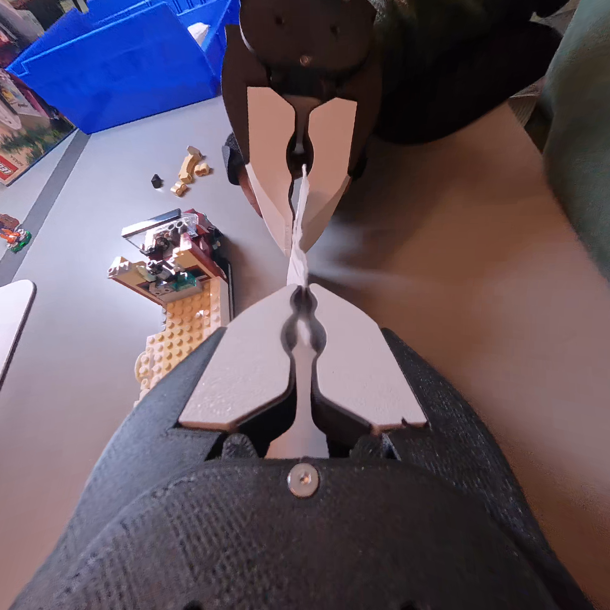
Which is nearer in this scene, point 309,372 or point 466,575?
point 466,575

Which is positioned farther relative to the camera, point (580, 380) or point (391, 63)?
point (391, 63)

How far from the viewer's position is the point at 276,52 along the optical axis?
137 millimetres

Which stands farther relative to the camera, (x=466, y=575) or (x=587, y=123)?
(x=587, y=123)

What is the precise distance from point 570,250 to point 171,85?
1.666 feet

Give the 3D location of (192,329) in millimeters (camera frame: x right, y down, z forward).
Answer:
(-83, 18, 189)

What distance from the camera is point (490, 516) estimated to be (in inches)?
1.90

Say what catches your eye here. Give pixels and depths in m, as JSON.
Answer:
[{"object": "small crumpled white paper packet", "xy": [296, 249], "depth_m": 0.148}, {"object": "brick-built vehicle", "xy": [185, 287], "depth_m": 0.191}, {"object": "blue bin", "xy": [125, 66], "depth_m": 0.351}]

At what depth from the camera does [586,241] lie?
0.160 metres

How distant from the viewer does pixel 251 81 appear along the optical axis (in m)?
0.141

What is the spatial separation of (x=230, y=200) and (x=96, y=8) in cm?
52.3

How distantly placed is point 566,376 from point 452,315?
6.1cm

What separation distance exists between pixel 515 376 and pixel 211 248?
22.5 centimetres

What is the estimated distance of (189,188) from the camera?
301 mm

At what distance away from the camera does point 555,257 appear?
163mm

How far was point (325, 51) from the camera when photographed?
13.9 centimetres

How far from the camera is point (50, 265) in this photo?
0.306m

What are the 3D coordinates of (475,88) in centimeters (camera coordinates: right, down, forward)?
(15.0, -19.0, 22.5)
